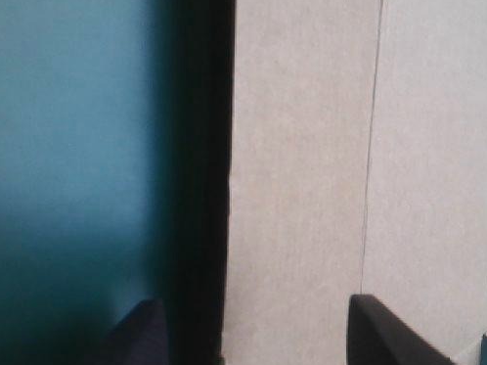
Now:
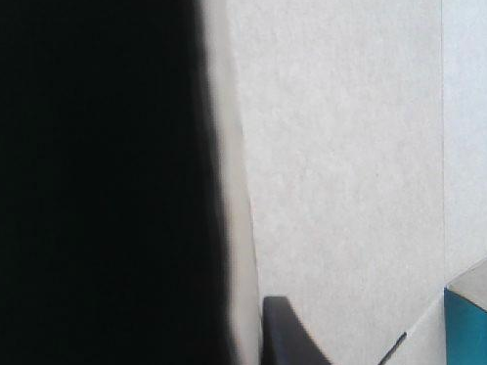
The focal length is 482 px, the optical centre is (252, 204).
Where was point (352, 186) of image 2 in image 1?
[430, 222]
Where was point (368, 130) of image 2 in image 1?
[446, 184]
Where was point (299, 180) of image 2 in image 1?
[398, 205]
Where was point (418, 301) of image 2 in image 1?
[462, 335]
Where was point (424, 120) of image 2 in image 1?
[486, 188]
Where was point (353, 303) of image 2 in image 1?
[417, 314]
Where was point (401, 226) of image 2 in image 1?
[458, 266]
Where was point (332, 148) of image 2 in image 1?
[421, 189]
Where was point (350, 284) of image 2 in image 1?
[417, 297]
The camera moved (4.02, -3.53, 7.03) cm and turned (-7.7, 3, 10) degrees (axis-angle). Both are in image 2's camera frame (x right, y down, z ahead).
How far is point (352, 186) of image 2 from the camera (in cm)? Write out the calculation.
In image 1: (430, 222)
Lens distortion: small
Without the rotation = (430, 222) rotated by (7.7, -3, -10) degrees = (398, 129)
Parallax in y = 129 - 186 = -57 px
Pixels from centre = 129 - 204 = -75 px
Depth = (focal length * move down - pixels from centre * move ahead) / parallax = (482 * (-3.53) - (-75) * 7.03) / (-57) = (-1701.46 - (-527.25)) / (-57) = -1174.21 / (-57) = 20.6 cm
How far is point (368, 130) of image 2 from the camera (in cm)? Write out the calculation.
In image 1: (446, 184)
Lens distortion: small
Without the rotation = (446, 184) rotated by (7.7, -3, -10) degrees = (409, 88)
Parallax in y = 88 - 130 = -42 px
Pixels from centre = 88 - 204 = -116 px
Depth = (focal length * move down - pixels from centre * move ahead) / parallax = (482 * (-3.53) - (-116) * 7.03) / (-42) = (-1701.46 - (-815.48)) / (-42) = -885.98 / (-42) = 21.1 cm
